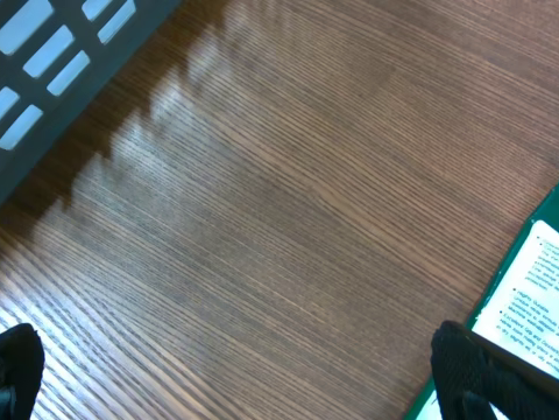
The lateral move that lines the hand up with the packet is sixteen centimetres right.
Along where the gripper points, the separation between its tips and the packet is nine centimetres.
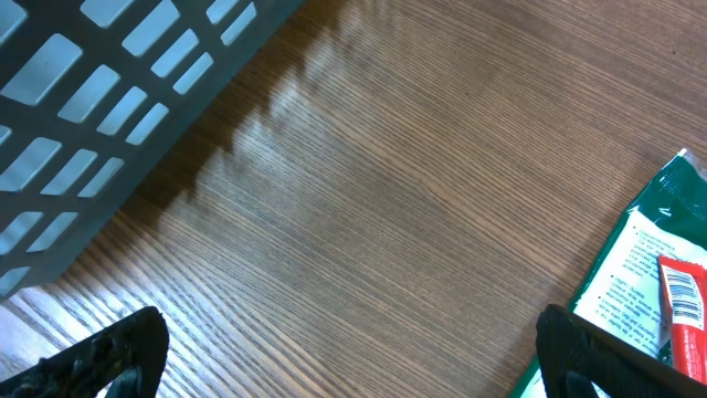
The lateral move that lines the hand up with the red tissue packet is eighteen centimetres right.
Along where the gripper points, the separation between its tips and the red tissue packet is nine centimetres.
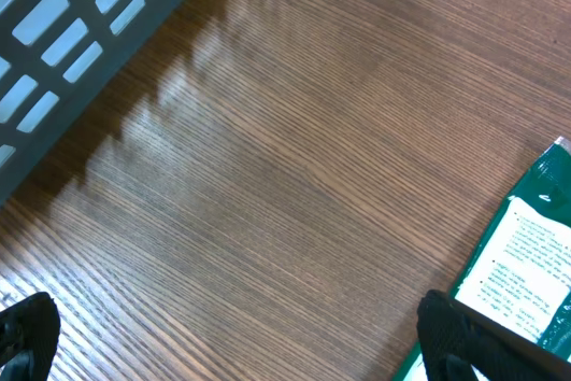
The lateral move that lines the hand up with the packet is seventeen centimetres right.
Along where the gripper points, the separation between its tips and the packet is nine centimetres.
